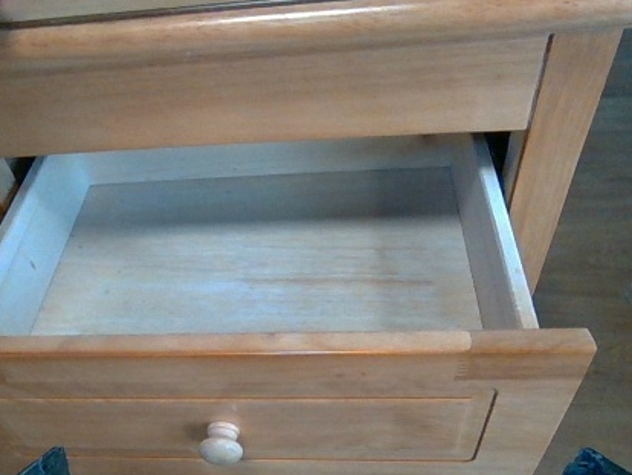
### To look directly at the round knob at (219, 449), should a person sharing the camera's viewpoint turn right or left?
left

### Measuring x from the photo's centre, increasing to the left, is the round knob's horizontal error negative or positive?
positive

